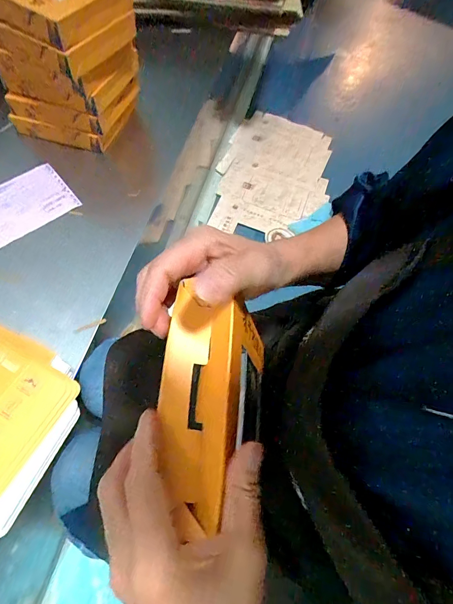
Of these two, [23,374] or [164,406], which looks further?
[23,374]

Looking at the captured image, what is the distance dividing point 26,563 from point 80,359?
0.571 m

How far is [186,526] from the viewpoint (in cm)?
18.8

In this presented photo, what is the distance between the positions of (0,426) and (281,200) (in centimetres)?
102.6

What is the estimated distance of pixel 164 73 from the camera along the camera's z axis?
104.9 cm

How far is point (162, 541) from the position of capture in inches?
6.94

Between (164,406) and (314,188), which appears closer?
(164,406)

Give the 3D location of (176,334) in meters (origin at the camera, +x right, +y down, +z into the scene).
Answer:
(-0.035, 0.022, 0.236)

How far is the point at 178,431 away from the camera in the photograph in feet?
0.714

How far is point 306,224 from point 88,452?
2.992ft

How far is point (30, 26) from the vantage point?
0.472 m

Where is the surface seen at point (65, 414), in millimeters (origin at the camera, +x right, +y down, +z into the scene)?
(-206, 142, 435)

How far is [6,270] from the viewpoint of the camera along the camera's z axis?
531 millimetres

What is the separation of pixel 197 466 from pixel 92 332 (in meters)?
0.348

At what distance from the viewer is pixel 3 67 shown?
0.561m

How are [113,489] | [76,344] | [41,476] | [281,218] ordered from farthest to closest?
[281,218], [76,344], [41,476], [113,489]

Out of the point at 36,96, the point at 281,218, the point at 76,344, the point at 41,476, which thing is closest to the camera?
the point at 41,476

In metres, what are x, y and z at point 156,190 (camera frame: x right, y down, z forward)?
(-0.207, -0.327, 0.997)

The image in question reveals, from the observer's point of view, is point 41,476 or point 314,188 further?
point 314,188

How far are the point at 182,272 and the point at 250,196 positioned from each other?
97.6 cm

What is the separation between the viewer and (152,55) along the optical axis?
997 mm

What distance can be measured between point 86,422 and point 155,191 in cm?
72.7

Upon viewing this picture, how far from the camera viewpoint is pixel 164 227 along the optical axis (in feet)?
3.474
